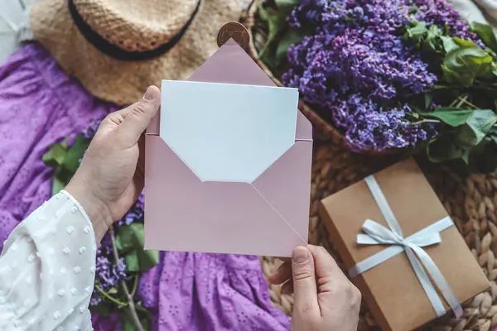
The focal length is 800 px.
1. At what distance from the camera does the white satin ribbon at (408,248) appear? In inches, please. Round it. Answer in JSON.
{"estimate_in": 39}
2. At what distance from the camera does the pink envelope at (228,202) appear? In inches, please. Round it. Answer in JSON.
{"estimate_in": 32}
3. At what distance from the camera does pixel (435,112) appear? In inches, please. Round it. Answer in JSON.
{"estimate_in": 39}
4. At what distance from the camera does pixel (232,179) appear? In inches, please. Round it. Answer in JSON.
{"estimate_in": 31}
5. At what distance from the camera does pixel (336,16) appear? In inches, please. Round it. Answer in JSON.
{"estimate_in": 39}
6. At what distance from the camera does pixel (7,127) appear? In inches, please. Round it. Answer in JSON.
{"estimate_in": 42}
